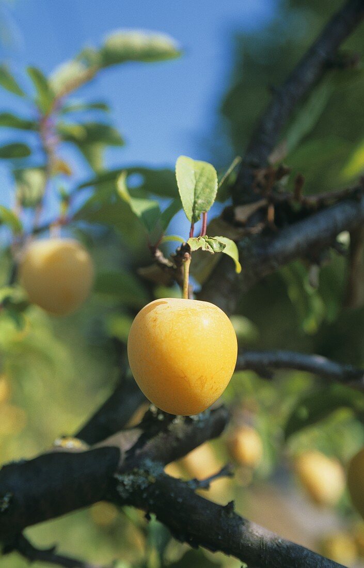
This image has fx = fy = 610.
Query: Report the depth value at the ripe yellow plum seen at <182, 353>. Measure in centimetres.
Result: Approx. 18.8 centimetres.
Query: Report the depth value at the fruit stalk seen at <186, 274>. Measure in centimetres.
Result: Approx. 19.6 centimetres.
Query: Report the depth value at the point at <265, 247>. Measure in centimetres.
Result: Approx. 26.0 centimetres.
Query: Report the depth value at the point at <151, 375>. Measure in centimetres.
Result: Approx. 19.0 centimetres.
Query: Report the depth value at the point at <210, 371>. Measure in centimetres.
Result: Approx. 18.9 centimetres.
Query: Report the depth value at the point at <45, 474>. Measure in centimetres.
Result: Approx. 22.5 centimetres.
